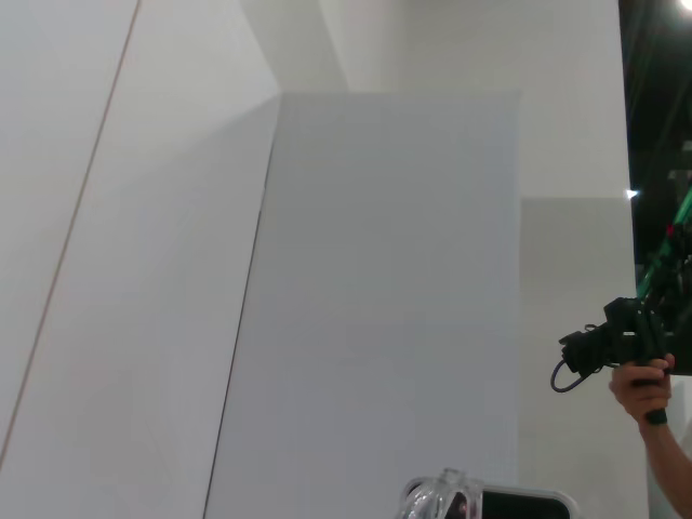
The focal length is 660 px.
distance camera pixel (198, 407)
Answer in centimeters. Roughly is fine. Leave out the unit. -> 82
Is pixel (576, 406) set back farther from the camera than pixel (678, 170)? Answer yes or no. -> No.
checking depth order, pixel (606, 475) or pixel (74, 178) nearer the camera? -> pixel (74, 178)
In terms of depth, which comes first from the camera: pixel (407, 95) or pixel (115, 83)? -> pixel (115, 83)
Let me check the distance from pixel (576, 406) to pixel (74, 178). Answer in centimeters. Roughly is fine. Leave out the unit. -> 165
Measure pixel (606, 475) to pixel (198, 407), straight line. Answer in centimeters. Roughly is fine. Leave out the unit. -> 136
